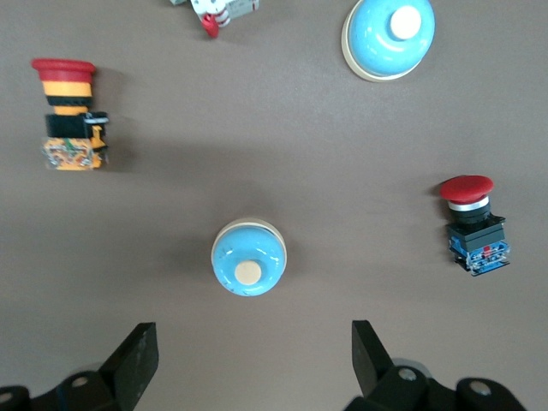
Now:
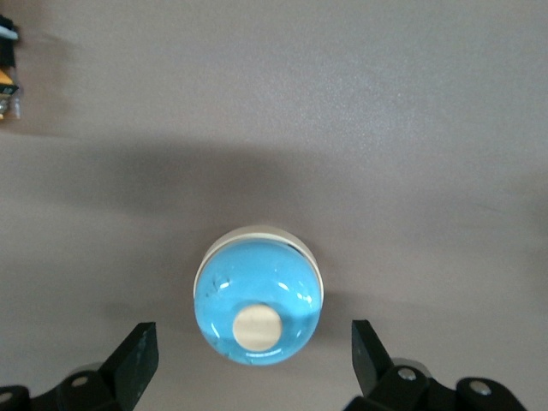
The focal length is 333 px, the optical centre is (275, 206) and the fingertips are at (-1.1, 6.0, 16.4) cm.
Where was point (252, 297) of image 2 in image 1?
[245, 257]
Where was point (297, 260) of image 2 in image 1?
[270, 237]
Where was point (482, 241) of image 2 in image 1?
[380, 221]
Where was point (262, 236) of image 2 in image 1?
[250, 224]
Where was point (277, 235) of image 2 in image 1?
[259, 223]
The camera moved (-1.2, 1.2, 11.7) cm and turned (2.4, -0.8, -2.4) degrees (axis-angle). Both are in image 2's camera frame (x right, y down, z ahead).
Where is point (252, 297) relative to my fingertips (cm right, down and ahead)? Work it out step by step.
In image 1: (245, 257)
Lens distortion: small
Corrected for the turn = (245, 257) rotated by (-2.4, 0.8, 2.4) degrees = (247, 270)
Disparity in y = 270 - 297 = -27 px
Pixels from centre = 270 - 206 = 64 px
Depth = (focal length × move down - pixels from centre × move ahead) / disparity = (333 × 1.2 - 64 × 11.7) / (-27) = (399.6 - 748.8) / (-27) = -349.2 / (-27) = 12.9 cm
Right of the camera = (x - centre x) × depth / focal length = (252 - 275) × 12.9 / 333 = -0.9 cm
Down from the camera = (y - centre y) × depth / focal length = (297 - 206) × 12.9 / 333 = 3.5 cm
Offset = (right, down, depth) - fingertips = (-0.9, 3.5, 12.9) - (-1.1, 6.0, 16.4) = (0.2, -2.5, -3.5) cm
Is that point where the fingertips would close? no
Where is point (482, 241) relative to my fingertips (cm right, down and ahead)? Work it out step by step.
In image 1: (380, 221)
Lens distortion: small
Corrected for the turn = (380, 221) rotated by (-2.4, 0.8, 2.4) degrees = (384, 240)
Disparity in x = 384 - 482 = -98 px
Pixels from centre = 384 - 275 = 109 px
Depth = (focal length × move right - pixels from centre × move ahead) / disparity = (333 × (-1.2) - 109 × 11.7) / (-98) = (-399.6 - 1275.3) / (-98) = -1674.9 / (-98) = 17.1 cm
Right of the camera = (x - centre x) × depth / focal length = (482 - 275) × 17.1 / 333 = 10.6 cm
Down from the camera = (y - centre y) × depth / focal length = (241 - 206) × 17.1 / 333 = 1.8 cm
Offset = (right, down, depth) - fingertips = (10.6, 1.8, 17.1) - (-1.1, 6.0, 16.4) = (11.7, -4.2, 0.7) cm
Is that point where the fingertips would close? no
